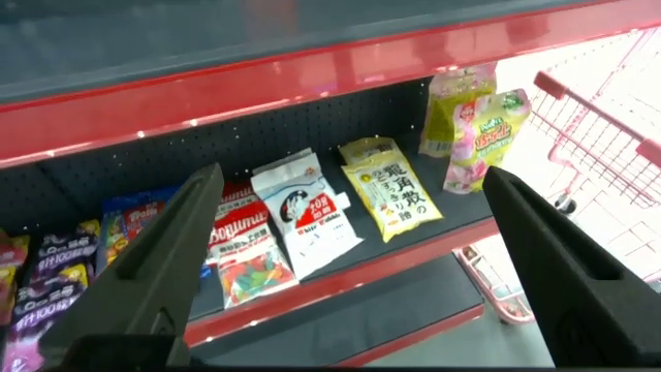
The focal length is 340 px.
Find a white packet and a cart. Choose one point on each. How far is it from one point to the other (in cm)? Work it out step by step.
White packet: at (292, 187), depth: about 65.8 cm
Cart: at (589, 189), depth: about 115.0 cm
Gap in the image plane: about 97.0 cm
Depth gap = 115.0 - 65.8 = 49.2 cm
Total distance = sqrt(gap in the image plane^2 + depth gap^2) = sqrt(97.0^2 + 49.2^2) = 108.8 cm
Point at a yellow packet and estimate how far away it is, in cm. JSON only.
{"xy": [398, 202], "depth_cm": 66.5}
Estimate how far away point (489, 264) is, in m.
1.215
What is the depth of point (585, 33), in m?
0.350
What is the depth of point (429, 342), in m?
1.005
